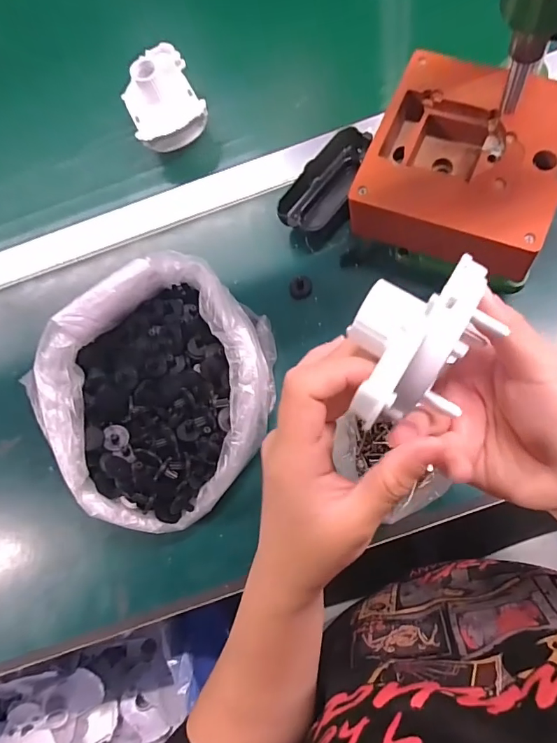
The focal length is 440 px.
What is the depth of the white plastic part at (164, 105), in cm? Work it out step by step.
Endpoints: (139, 56), (186, 146)
Actual span ≈ 9.8 cm
Apparent span = √((186 − 139)² + (146 − 56)²) = 102 px
Distance = focal length × actual span ÷ apparent span = 440 × 9.8 ÷ 102 = 42.3 cm
